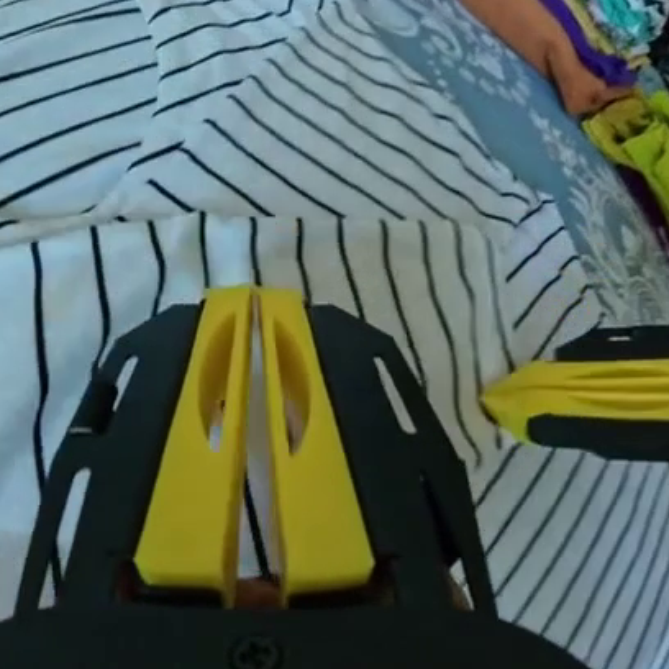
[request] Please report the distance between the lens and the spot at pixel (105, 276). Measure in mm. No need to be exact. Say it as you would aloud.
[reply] two hundred eleven millimetres
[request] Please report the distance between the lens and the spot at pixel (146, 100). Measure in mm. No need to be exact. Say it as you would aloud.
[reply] two hundred seventy-three millimetres
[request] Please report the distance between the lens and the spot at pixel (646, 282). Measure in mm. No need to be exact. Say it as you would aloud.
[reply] five hundred eighteen millimetres
